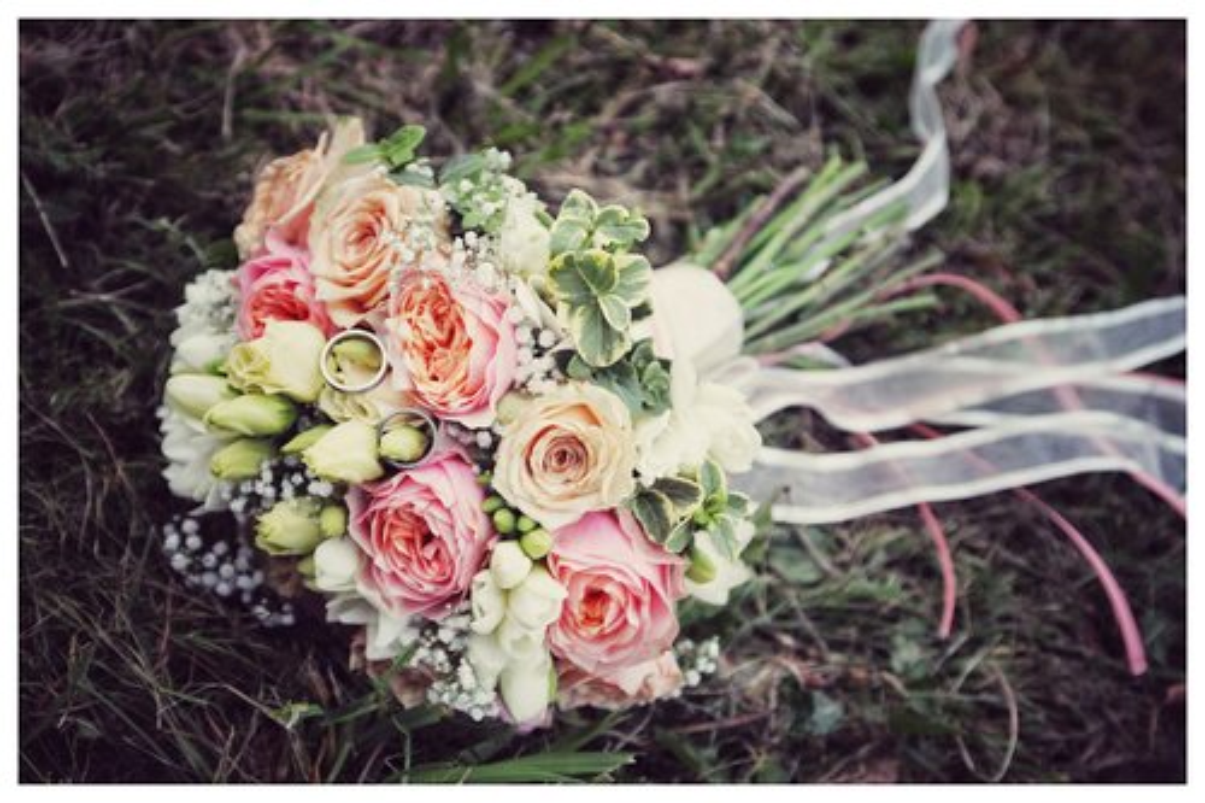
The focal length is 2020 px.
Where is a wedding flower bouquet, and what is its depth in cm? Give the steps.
Location: (596, 408)
Edges: (162, 444), (1174, 387)
Size in pixels = √((1174 − 162)² + (444 − 387)²) = 1014 px
Actual size ≈ 33.0 cm
Distance = focal length × actual size / size in pixels = 2020 × 33.0 / 1014 = 65.7 cm
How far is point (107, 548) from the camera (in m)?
0.735
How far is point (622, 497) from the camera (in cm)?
63.6
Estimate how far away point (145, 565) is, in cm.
73.3
